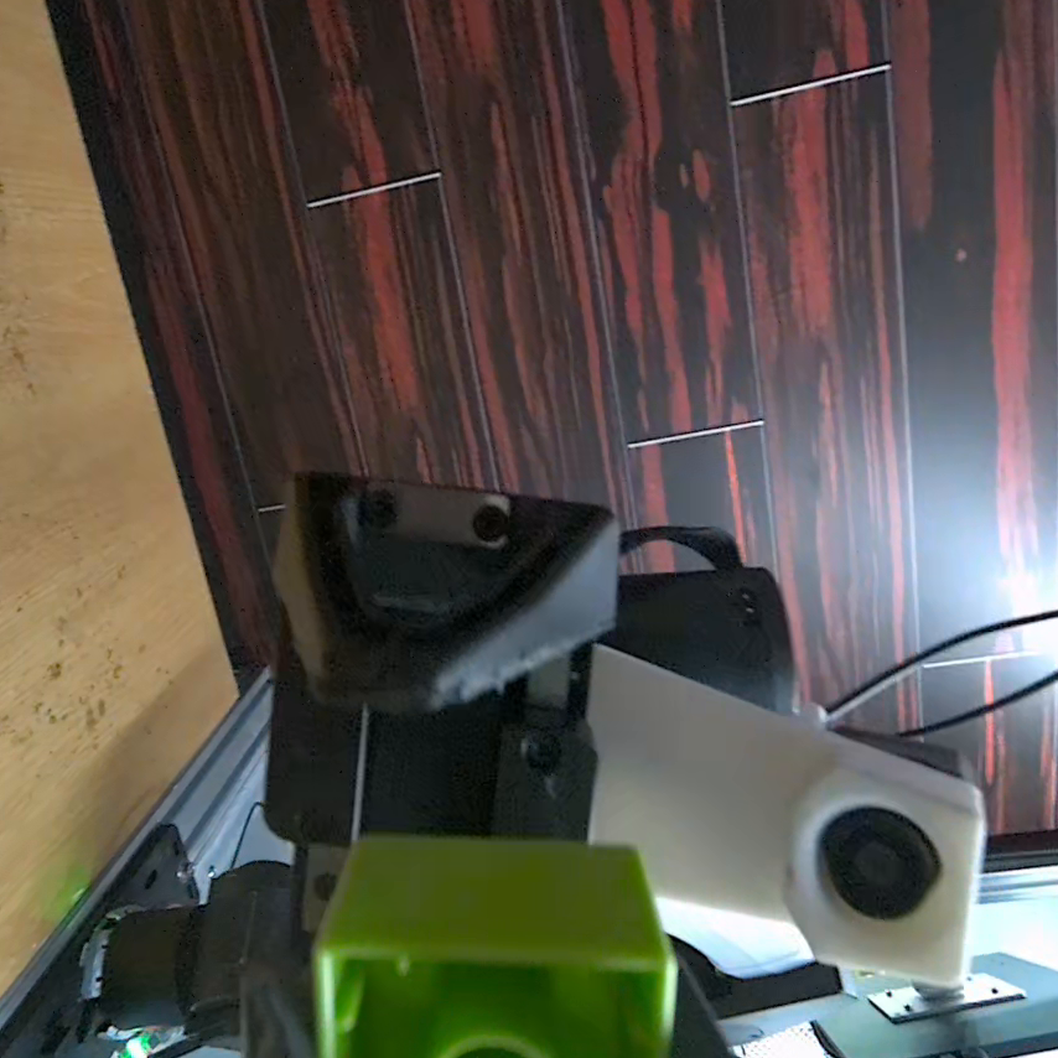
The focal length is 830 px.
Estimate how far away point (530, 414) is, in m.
0.695
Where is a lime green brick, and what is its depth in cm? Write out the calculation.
Location: (493, 954)
Opposite edges: (319, 1045), (668, 1045)
Size in pixels = 668 - 319 = 349 px
Real size ≈ 3.2 cm
Depth = focal length * real size / size in pixels = 830 * 3.2 / 349 = 7.6 cm
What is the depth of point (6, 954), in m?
0.456
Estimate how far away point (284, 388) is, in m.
0.717
